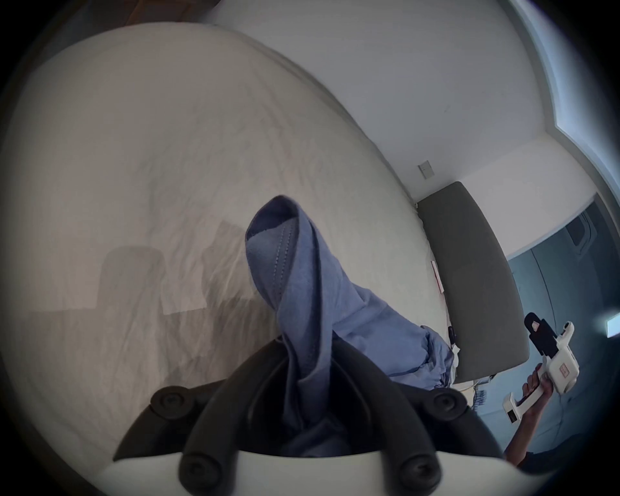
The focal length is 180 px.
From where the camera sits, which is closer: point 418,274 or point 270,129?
point 270,129

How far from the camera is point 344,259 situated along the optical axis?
262 mm

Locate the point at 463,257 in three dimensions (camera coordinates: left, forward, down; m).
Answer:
(-1.053, 0.974, 0.058)

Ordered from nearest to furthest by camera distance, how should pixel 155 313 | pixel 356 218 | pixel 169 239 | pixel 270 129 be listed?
pixel 155 313, pixel 169 239, pixel 270 129, pixel 356 218

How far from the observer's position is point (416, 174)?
1295 millimetres

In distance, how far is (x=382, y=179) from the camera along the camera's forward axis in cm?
75.8

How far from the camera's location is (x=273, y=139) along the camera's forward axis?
26.2 centimetres

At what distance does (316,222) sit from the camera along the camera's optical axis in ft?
0.826

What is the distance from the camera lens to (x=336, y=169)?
15.53 inches

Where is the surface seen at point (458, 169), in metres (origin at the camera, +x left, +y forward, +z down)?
(-1.282, 1.154, -0.693)

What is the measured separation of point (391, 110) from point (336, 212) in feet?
3.875

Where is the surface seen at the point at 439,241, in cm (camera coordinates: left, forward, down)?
(-98.0, 117.3, -5.9)

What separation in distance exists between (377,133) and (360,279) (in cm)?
125.4

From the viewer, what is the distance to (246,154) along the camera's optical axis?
0.673 feet

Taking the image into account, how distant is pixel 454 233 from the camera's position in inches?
42.94

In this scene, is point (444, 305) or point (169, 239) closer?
point (169, 239)

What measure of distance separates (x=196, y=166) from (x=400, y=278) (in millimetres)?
451

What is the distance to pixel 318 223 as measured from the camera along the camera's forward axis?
253 millimetres

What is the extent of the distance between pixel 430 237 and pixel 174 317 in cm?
155.6

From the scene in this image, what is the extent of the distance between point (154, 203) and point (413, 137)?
4.957ft

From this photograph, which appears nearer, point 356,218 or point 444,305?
point 356,218

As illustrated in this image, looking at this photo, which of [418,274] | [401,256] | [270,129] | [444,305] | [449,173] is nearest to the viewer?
[270,129]

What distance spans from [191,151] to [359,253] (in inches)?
11.08
